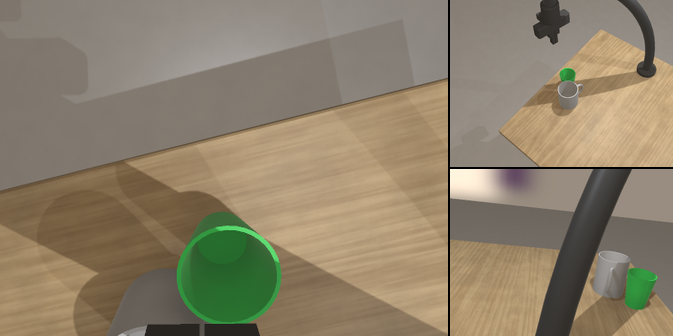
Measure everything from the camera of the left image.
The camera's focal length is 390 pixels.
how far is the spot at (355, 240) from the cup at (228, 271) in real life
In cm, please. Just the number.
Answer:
12.1
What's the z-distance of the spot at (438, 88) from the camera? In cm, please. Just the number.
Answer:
35.9
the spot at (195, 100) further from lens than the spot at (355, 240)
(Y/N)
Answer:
Y
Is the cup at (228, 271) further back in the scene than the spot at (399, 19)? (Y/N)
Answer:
N
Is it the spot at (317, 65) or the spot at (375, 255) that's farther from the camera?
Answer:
spot at (317, 65)
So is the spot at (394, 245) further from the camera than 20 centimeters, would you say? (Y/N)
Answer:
Y
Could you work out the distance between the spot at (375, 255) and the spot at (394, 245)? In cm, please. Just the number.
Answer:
1.9
